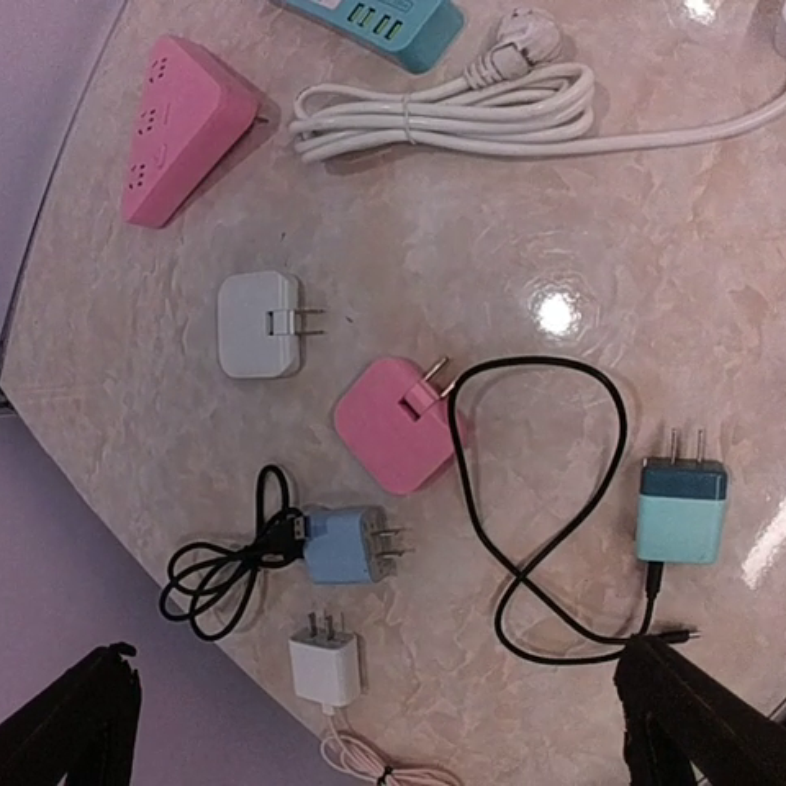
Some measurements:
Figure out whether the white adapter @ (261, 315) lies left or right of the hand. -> Left.
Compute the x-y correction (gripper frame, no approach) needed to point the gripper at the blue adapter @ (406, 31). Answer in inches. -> Right: 0.9 inches and up: 5.7 inches.
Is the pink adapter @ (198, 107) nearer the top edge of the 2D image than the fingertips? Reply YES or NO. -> YES.
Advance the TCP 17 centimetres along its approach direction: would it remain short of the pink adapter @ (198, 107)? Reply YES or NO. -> YES.
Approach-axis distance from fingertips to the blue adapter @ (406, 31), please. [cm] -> Approx. 26.7 centimetres.
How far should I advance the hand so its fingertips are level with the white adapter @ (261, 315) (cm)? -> Approx. 27.0 centimetres.
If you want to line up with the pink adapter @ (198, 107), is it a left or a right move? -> Left.
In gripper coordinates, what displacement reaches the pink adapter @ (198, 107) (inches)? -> Left: 4.1 inches, up: 4.2 inches and forward: 12.2 inches.
